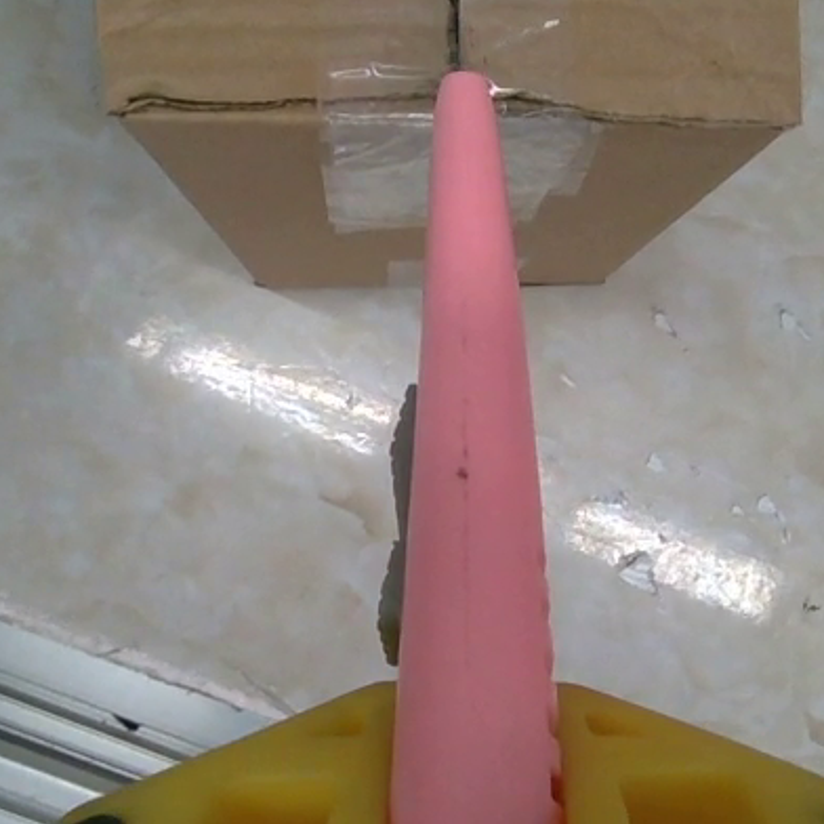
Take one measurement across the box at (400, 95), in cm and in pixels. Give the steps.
True size ≈ 12.8 cm
Opposite edges: (106, 95), (799, 95)
Size in the image = 799 − 106 = 693 px
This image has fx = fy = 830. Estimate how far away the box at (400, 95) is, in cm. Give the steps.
Depth = focal length × true size ÷ size in the image = 830 × 12.8 ÷ 693 = 15.3 cm
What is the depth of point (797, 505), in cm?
32.4
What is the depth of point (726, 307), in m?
0.325
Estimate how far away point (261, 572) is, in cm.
30.6
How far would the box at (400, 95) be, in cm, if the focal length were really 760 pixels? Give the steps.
Depth = focal length × true size ÷ size in the image = 760 × 12.8 ÷ 693 = 14.0 cm
